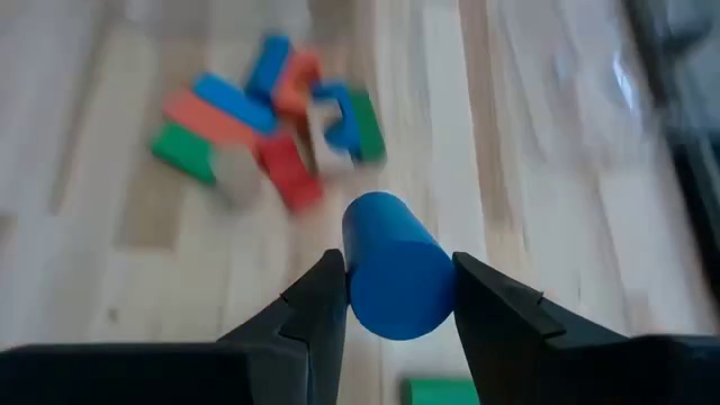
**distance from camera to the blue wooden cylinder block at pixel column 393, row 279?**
Roughly 0.096 m

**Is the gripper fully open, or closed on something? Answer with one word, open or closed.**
Closed

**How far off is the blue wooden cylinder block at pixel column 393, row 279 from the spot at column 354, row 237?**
Roughly 0.022 m

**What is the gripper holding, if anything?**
A blue cylinder block

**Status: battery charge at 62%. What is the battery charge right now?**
The battery charge is at 62%.

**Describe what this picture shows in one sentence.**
A black two-fingered gripper is above a light wooden surface with a blurry cluster of colourful blocks and a clear plastic-looking item on it.

